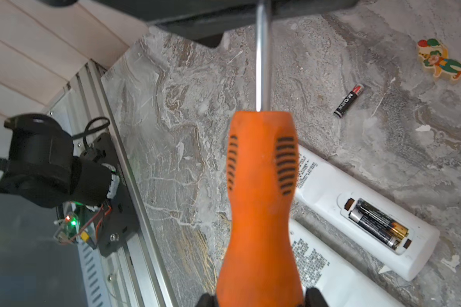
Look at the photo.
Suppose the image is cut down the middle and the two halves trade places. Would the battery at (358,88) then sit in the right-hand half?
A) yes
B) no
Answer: B
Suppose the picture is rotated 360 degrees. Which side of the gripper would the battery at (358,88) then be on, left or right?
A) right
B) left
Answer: A
